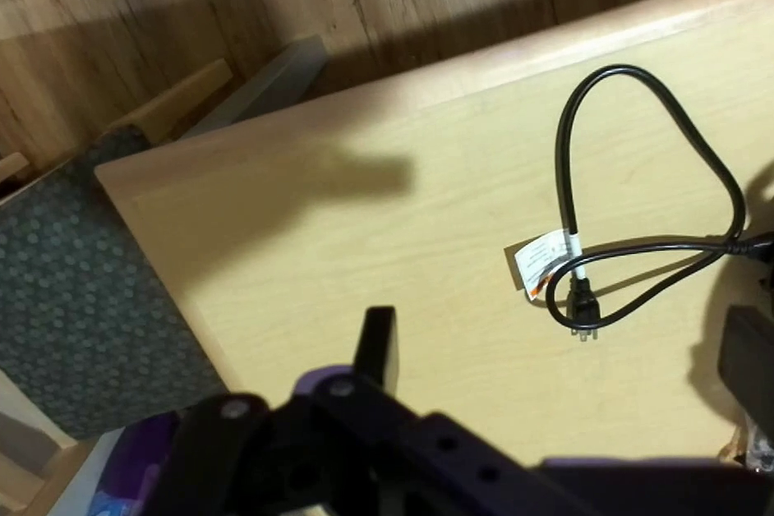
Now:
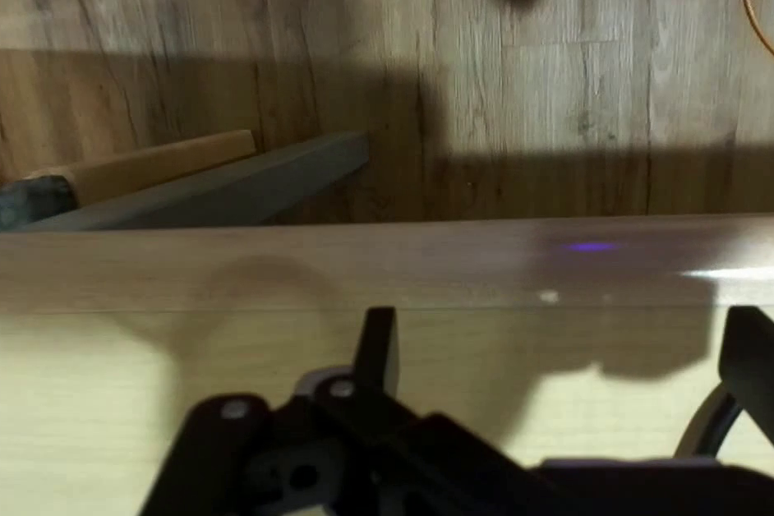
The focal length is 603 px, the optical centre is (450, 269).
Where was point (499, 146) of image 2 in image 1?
[429, 18]
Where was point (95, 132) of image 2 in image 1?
[93, 95]
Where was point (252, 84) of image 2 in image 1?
[213, 17]
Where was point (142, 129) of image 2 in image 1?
[133, 81]
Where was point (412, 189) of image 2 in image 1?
[370, 72]
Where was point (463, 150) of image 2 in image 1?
[401, 30]
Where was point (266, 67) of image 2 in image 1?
[220, 0]
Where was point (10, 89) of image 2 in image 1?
[8, 77]
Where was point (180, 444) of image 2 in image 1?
on the gripper
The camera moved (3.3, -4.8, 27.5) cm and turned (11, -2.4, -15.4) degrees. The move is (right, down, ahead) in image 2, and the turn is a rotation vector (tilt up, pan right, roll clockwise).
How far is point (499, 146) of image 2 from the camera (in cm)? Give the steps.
In image 1: (429, 18)
Lens distortion: small
With the camera's turn undone = (429, 18) rotated by (-11, 2.4, 15.4) degrees = (503, 150)
Disparity in x = 503 - 499 = 4 px, too small to triangulate
Depth by eye: about 96.0 cm
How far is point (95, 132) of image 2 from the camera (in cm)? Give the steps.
In image 1: (93, 95)
Lens distortion: small
With the camera's turn undone = (93, 95) rotated by (-11, 2.4, 15.4) degrees = (182, 138)
Disparity in x = 182 - 95 = 87 px
Pixels from centre = 182 - 450 = -268 px
Depth = (focal length * move right - pixels from centre * move ahead) / disparity = (603 * 3.3 - (-268) * 27.5) / 87 = (1989.9 - (-7370)) / 87 = 9359.9 / 87 = 107.6 cm
